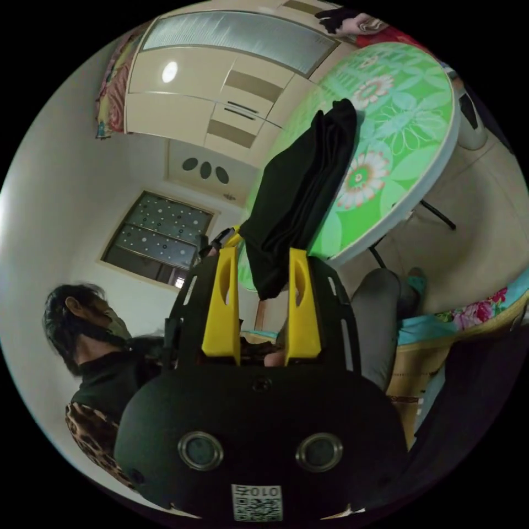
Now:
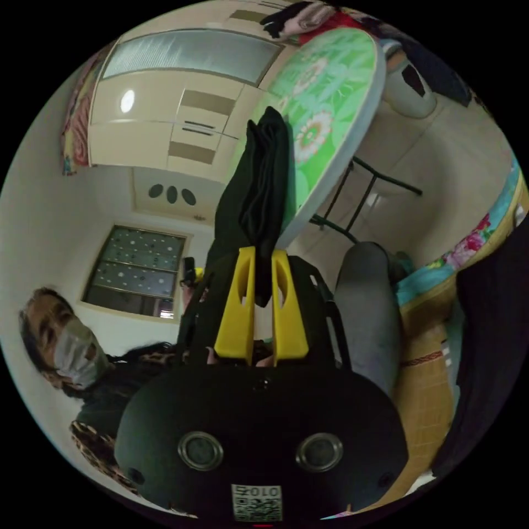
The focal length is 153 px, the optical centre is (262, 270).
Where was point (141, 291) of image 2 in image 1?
[161, 259]
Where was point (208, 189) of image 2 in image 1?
[242, 171]
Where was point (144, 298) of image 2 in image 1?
[163, 265]
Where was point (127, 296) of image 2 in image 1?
[146, 260]
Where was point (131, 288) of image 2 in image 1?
[152, 254]
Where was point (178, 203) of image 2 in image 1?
[210, 179]
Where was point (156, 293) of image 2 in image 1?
[176, 263]
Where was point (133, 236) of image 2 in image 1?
[161, 205]
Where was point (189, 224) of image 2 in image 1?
[219, 201]
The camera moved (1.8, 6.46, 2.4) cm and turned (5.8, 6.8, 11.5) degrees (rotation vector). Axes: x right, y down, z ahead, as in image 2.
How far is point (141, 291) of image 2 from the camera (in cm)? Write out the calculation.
In image 1: (161, 259)
Lens distortion: too large to triangulate
Depth ≈ 209.3 cm
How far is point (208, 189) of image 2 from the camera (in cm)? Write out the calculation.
In image 1: (242, 171)
Lens distortion: too large to triangulate
Depth ≈ 231.5 cm
